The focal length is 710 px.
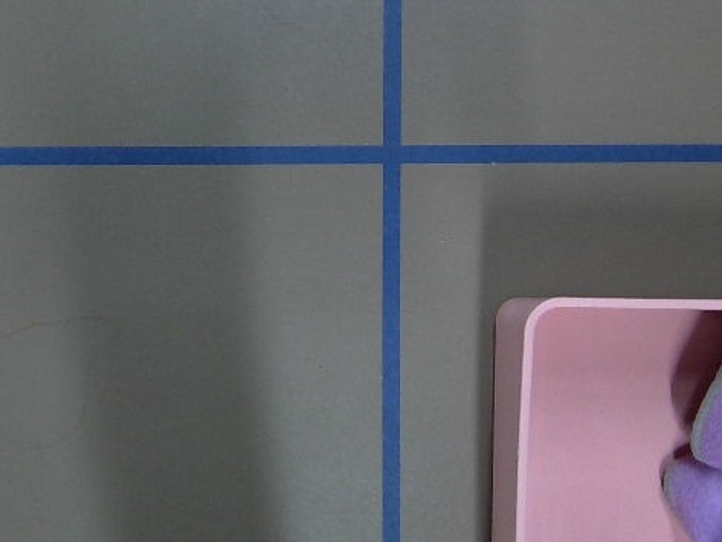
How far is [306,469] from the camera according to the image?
0.399 m

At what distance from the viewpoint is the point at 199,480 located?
399mm

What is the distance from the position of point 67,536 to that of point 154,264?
0.530 feet

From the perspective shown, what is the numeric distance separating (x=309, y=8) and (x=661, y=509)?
0.341 meters

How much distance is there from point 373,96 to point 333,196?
5.9cm

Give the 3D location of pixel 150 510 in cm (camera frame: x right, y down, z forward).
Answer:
(-11.8, 13.5, 40.0)

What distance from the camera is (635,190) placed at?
0.391 meters

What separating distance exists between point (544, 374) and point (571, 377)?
1.5 centimetres

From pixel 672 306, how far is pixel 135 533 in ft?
1.010

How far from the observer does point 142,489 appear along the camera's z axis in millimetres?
399

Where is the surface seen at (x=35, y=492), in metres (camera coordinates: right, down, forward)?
(-0.183, 0.124, 0.398)

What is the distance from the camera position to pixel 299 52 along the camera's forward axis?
38.5 centimetres

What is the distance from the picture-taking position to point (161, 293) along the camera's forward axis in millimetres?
392

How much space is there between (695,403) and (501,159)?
0.571 ft

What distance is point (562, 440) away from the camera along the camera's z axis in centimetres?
39.7

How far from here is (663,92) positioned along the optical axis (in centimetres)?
38.8

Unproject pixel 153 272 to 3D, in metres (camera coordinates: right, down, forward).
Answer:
(-0.115, 0.001, 0.392)

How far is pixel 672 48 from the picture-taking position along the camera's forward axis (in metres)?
0.386
